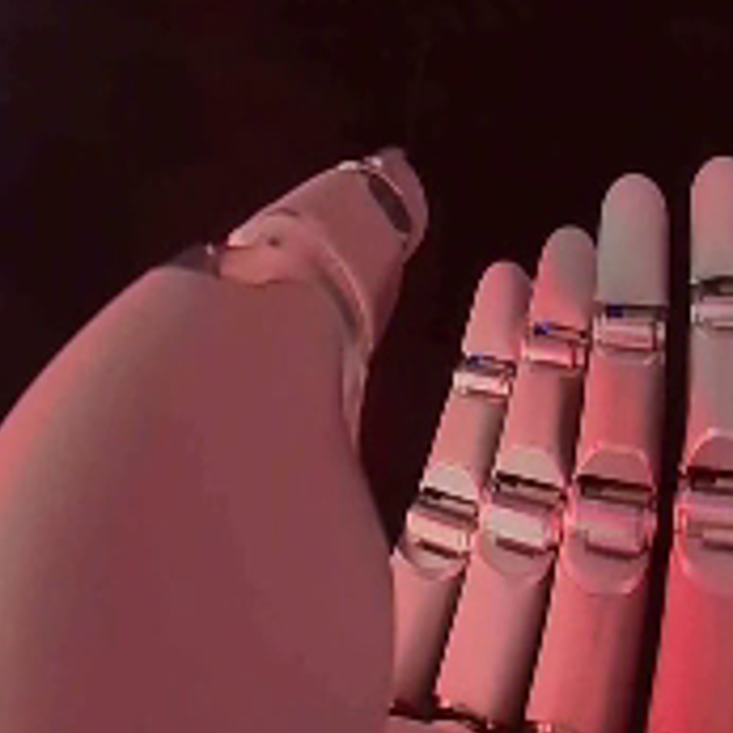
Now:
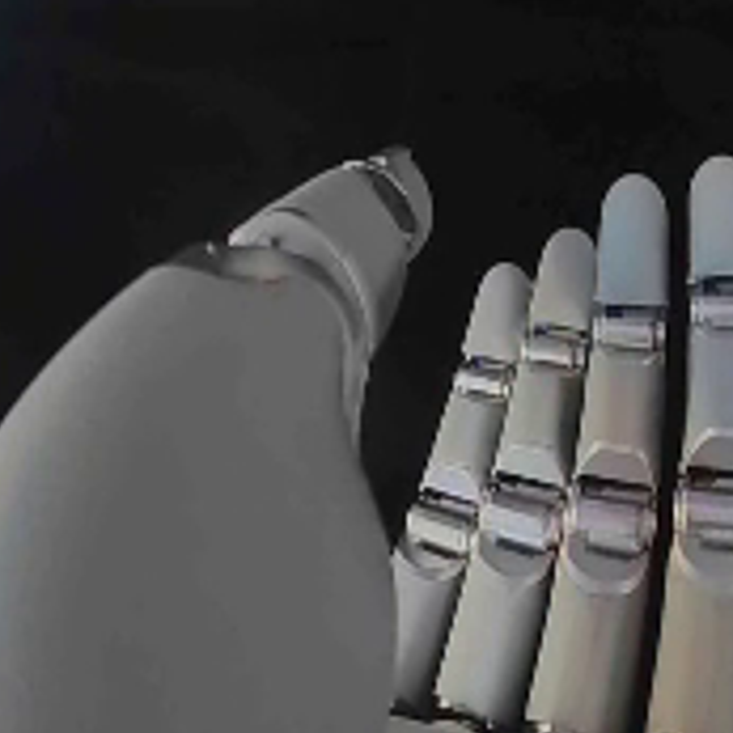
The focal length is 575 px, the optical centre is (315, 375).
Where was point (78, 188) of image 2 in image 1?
[93, 153]
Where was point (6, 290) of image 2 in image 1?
[20, 252]
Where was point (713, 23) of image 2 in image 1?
[721, 9]
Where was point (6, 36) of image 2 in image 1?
[21, 2]
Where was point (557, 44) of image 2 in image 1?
[566, 24]
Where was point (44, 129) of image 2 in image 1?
[59, 94]
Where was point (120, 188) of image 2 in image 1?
[135, 153]
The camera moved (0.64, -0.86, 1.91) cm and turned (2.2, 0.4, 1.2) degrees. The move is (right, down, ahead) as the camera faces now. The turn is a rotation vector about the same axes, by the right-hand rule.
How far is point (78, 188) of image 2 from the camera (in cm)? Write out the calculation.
In image 1: (93, 153)
Lens distortion: too large to triangulate
Depth by eye ≈ 83.2 cm
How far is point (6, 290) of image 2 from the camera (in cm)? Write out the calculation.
In image 1: (20, 252)
Lens distortion: too large to triangulate
Depth by eye ≈ 85.4 cm
